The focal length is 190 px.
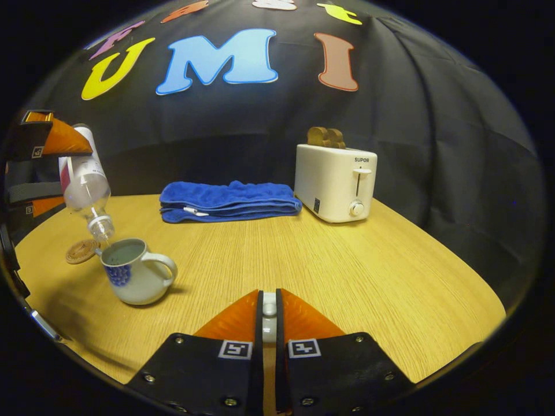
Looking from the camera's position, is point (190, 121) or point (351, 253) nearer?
point (351, 253)

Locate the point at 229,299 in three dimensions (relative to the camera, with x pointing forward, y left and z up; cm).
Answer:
(18.4, 5.4, -11.8)

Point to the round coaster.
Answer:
[81, 252]

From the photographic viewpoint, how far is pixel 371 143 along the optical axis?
56.7cm

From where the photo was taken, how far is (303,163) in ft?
1.522

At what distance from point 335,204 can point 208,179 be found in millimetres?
390

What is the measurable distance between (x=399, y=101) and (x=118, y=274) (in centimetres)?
87.5

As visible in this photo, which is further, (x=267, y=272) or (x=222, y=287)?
(x=267, y=272)

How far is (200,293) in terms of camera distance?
0.612 ft

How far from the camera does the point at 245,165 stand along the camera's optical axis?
54.5 cm

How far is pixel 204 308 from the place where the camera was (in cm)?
16.4

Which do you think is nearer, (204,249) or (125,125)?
(204,249)

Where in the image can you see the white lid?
(269, 315)

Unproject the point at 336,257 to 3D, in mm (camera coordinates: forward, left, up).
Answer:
(269, -92, -86)

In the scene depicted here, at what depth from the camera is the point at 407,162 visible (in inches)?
20.42

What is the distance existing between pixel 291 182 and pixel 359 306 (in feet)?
1.580

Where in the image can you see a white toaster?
[336,182]

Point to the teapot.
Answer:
[136, 277]

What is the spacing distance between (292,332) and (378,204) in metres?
0.536

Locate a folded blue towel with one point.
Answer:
(229, 200)

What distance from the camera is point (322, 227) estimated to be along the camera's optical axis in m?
0.364

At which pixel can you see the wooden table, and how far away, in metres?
(359,271), 0.232 metres

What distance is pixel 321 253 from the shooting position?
0.915ft
